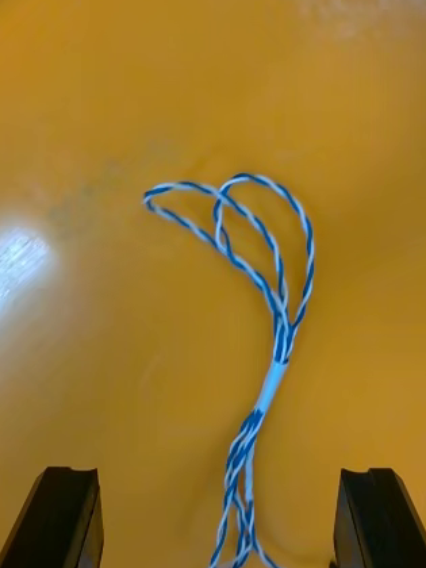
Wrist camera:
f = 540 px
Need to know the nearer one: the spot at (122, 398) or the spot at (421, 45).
the spot at (421, 45)
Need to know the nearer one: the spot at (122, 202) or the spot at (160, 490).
the spot at (122, 202)
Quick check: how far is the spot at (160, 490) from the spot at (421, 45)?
169 mm
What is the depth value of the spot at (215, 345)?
178 mm
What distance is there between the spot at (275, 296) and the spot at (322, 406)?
42 mm
